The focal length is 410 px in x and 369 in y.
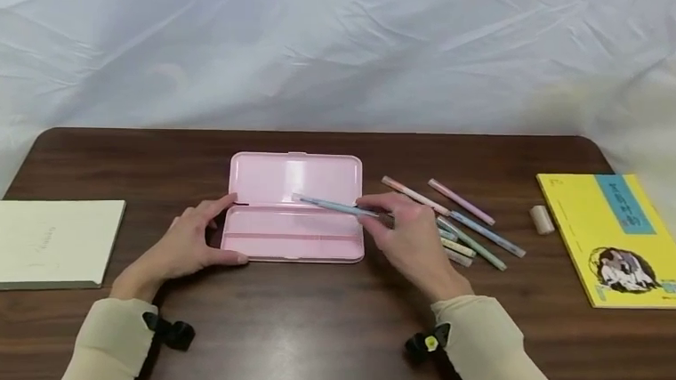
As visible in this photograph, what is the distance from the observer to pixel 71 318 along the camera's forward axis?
20.00 inches

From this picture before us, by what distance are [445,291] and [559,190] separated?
0.35m

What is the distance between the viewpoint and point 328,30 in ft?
1.69

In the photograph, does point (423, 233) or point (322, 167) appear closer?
point (423, 233)

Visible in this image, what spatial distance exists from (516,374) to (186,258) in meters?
0.38

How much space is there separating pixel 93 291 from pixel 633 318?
0.71 metres

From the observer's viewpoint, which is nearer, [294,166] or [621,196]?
[294,166]

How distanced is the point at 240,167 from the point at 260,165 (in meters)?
0.03

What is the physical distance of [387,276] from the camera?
0.59m

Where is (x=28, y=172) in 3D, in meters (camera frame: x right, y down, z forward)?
(-0.487, -0.031, 0.621)

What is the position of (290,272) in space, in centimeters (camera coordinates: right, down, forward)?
(-6.7, 12.6, 58.2)

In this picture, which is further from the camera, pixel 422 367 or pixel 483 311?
pixel 422 367

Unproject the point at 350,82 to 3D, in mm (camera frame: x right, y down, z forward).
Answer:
(18, -184, 624)

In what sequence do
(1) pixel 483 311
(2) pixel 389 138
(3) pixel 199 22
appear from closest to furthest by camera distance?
(1) pixel 483 311, (3) pixel 199 22, (2) pixel 389 138

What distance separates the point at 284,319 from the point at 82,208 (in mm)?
350

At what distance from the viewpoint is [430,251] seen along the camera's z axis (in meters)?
0.48

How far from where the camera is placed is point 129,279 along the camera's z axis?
0.48 meters

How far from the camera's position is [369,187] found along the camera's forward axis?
0.66 metres

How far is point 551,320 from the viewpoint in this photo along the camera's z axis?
569 millimetres

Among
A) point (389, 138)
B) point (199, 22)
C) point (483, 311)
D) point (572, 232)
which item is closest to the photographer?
point (483, 311)

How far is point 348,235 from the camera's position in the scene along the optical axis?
23.80 inches

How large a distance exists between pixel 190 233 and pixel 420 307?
322 millimetres

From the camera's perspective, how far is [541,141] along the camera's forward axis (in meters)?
0.80
